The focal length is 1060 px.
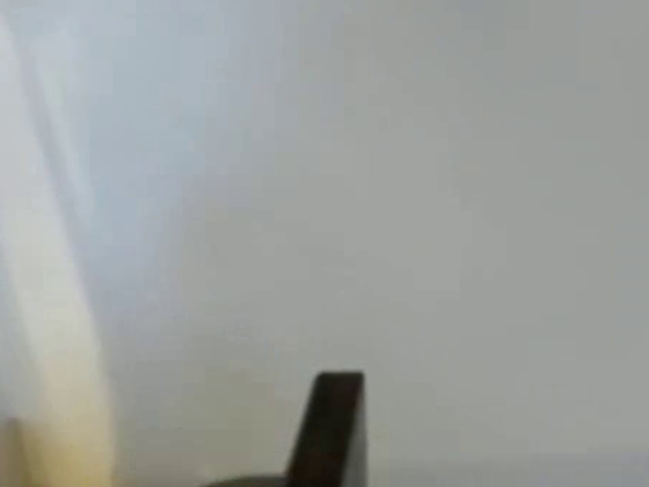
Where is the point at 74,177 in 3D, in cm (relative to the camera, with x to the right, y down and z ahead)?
(-16.1, -4.3, 72.0)

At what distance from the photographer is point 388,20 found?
0.623 metres

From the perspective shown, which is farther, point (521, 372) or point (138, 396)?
point (138, 396)

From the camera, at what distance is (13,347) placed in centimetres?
75.5

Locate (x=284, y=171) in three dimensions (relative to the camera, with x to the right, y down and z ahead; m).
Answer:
(-0.023, -0.044, 0.661)

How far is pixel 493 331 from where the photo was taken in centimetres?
62.5

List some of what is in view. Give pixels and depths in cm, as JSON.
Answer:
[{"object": "wall", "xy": [594, 122], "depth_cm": 58.6}]

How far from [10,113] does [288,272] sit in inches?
8.70

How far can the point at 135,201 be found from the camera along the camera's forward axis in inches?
27.73

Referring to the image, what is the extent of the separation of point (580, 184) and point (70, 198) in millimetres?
337

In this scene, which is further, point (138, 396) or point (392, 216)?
point (138, 396)

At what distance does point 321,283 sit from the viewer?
661 millimetres

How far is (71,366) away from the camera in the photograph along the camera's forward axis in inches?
29.10

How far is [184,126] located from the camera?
2.242ft

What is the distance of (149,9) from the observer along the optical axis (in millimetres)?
684

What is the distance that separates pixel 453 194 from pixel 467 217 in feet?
0.053

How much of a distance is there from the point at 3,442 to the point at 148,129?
0.764 ft
